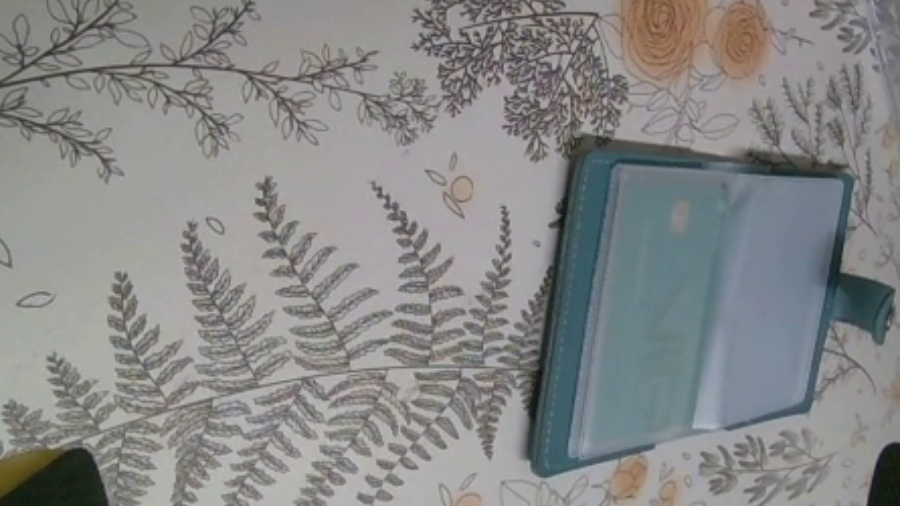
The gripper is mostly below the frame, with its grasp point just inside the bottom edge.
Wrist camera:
Relative to my fingertips, how far to the side is the card holder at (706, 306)?
Answer: Right 8.1 cm.
Approach-axis distance from fingertips to the card holder, please.
Answer: 16.2 cm.
